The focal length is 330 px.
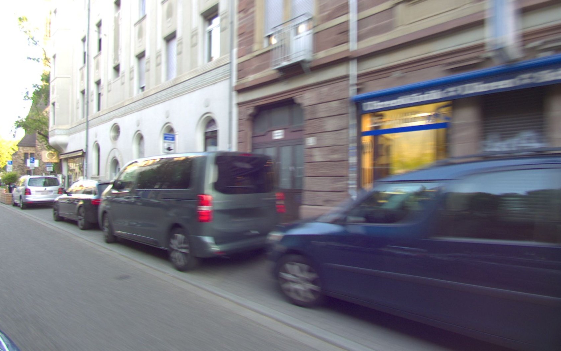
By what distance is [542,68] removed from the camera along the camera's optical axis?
5251 mm

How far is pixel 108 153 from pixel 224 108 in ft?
35.8

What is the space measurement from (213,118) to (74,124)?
1689cm

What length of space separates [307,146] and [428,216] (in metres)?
5.68

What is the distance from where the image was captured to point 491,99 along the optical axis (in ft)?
19.8

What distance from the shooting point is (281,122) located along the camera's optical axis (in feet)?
37.4

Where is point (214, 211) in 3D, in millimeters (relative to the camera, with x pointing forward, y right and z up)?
(4798, -973, -507)

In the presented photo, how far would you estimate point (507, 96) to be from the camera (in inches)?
232

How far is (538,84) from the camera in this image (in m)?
5.60

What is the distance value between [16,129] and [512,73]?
45.1m

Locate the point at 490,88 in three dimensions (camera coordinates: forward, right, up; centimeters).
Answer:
(575, 352, 142)

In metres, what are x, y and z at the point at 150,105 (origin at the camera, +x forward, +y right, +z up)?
(14.73, -5.92, 3.10)

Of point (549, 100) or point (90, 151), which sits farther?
point (90, 151)

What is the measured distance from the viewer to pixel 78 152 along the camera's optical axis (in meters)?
21.4

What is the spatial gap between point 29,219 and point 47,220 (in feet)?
4.44

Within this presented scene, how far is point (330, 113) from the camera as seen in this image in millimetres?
7894

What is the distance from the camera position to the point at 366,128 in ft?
24.9

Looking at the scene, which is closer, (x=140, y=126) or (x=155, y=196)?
(x=155, y=196)

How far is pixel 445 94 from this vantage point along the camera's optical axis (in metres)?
6.21

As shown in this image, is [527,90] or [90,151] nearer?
[527,90]

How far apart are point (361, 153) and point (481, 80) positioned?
8.49ft

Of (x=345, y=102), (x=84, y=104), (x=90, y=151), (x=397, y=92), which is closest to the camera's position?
(x=397, y=92)

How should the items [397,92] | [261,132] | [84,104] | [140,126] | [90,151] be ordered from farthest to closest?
[84,104]
[90,151]
[140,126]
[261,132]
[397,92]
